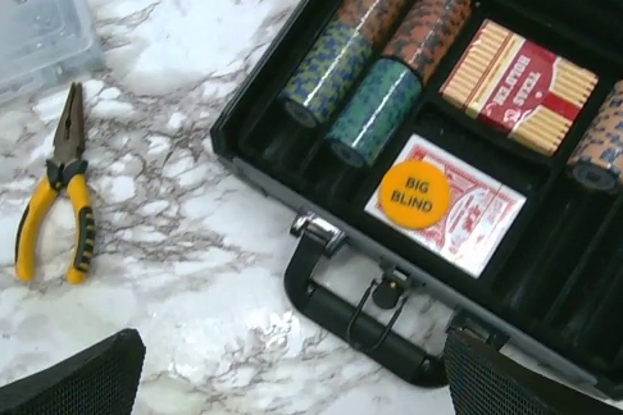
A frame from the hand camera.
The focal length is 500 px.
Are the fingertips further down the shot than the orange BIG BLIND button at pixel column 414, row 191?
yes
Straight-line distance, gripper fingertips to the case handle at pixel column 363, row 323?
around 200 millimeters
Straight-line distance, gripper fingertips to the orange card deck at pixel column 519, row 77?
around 300 millimeters
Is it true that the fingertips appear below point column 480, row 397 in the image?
no
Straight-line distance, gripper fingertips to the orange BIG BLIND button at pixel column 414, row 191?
around 223 millimeters
